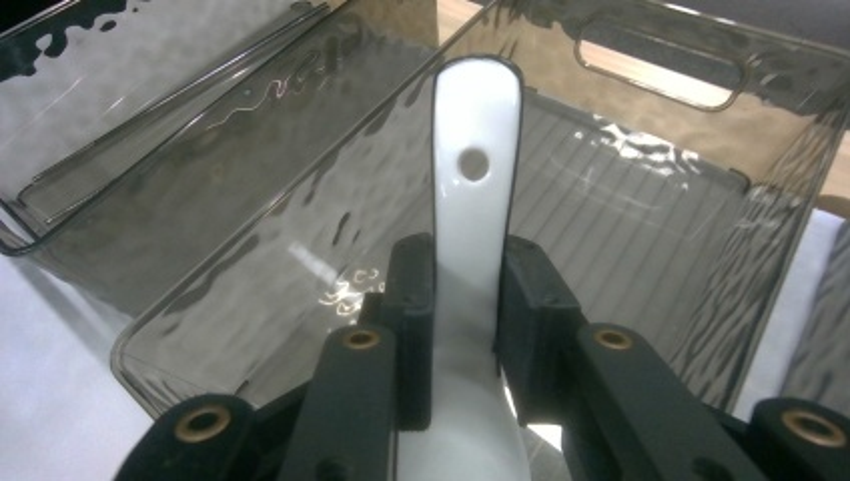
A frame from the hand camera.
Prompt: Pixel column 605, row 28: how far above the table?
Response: Its height is 5.5 cm.

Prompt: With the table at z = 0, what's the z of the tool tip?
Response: The tips are 9.9 cm up.

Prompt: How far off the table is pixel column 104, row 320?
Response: It's 0.0 cm up.

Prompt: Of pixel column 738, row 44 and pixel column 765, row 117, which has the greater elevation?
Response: Pixel column 738, row 44 is higher.

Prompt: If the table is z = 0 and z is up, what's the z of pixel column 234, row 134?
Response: It's 6.0 cm up.

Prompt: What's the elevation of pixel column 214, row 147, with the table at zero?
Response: It's 6.1 cm up.

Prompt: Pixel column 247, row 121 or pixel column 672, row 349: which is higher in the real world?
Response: It's pixel column 247, row 121.

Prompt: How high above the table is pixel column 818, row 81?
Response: It's 6.3 cm up.

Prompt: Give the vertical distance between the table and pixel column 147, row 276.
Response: Its height is 2.8 cm.

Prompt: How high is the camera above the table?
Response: It's 19.9 cm up.

